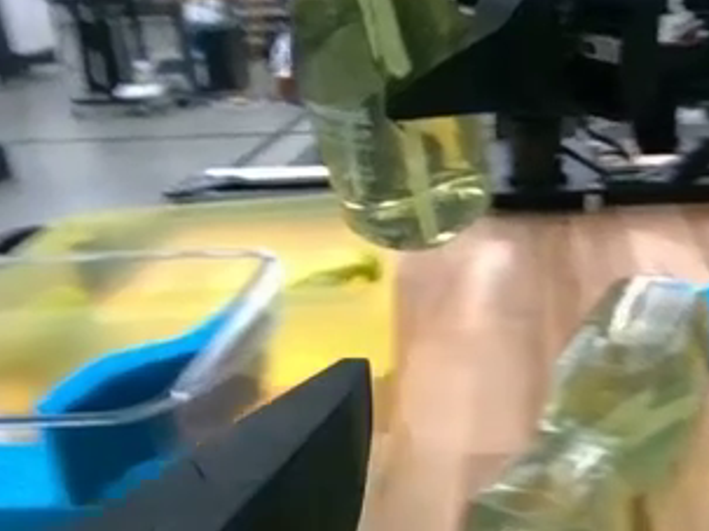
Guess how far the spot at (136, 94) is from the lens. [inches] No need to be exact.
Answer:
About 206 in from the camera.
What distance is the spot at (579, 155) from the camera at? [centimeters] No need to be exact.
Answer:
I'd say 79 cm.
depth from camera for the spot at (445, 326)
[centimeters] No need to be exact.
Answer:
Around 52 cm.
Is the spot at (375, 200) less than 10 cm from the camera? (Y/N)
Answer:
N
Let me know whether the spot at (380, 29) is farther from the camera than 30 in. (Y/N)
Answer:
N
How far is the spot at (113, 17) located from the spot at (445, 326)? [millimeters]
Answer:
Roughly 5042 mm.
